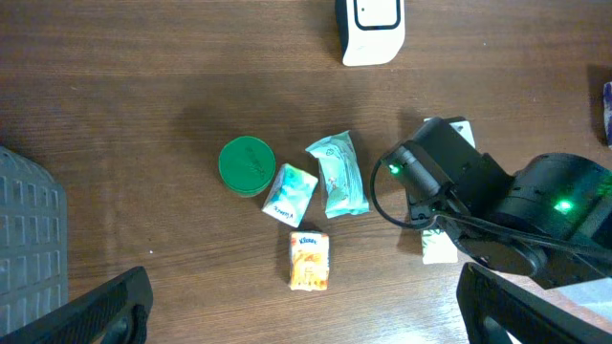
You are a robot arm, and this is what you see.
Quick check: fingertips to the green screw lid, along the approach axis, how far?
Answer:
259 mm along the approach axis.
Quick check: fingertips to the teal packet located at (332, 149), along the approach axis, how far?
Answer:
326 mm along the approach axis.
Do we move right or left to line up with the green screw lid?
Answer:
Left.
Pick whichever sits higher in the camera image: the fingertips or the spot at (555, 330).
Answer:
The fingertips are higher in the camera image.
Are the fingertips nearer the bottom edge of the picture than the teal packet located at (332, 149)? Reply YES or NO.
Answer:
YES.
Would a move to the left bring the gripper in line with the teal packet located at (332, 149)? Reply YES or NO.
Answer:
NO.
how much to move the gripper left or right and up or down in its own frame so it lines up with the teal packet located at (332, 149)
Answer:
You'd move 34 mm right and 87 mm down.
